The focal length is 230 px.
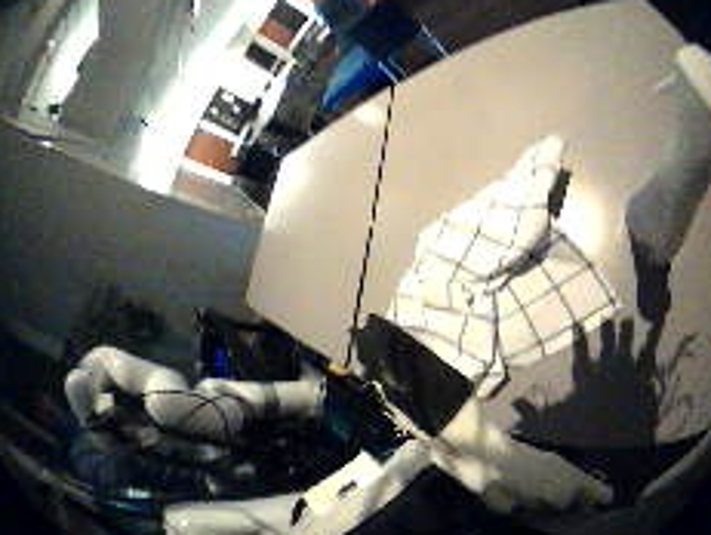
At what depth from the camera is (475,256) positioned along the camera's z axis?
12.59 inches

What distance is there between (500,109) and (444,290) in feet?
1.25

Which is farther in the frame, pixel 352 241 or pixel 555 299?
pixel 352 241

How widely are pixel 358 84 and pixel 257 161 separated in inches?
59.45

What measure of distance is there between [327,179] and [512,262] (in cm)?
68.2

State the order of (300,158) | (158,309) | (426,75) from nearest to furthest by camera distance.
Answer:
(426,75)
(300,158)
(158,309)

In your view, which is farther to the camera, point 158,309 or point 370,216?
point 158,309

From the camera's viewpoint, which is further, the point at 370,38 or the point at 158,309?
the point at 158,309

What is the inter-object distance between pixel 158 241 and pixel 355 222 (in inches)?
76.18

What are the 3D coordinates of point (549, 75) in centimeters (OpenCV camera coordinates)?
(38.1, -35.3, 26.0)

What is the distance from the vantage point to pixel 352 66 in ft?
5.21

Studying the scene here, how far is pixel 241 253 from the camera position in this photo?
2.05 m

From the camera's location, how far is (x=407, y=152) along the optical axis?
1.718 ft

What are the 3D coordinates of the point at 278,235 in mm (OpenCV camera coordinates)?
(-347, -139, 1018)

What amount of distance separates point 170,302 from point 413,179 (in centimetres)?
231.4

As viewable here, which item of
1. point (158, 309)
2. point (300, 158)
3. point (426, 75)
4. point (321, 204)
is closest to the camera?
point (426, 75)

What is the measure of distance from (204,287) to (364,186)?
199.4 centimetres

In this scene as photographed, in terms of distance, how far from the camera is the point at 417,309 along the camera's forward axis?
385 millimetres

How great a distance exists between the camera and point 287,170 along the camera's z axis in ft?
3.89

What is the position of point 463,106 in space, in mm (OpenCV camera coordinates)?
(247, -358, 417)

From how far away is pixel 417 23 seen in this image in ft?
3.37

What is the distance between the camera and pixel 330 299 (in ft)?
2.03

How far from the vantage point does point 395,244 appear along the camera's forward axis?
0.49 m
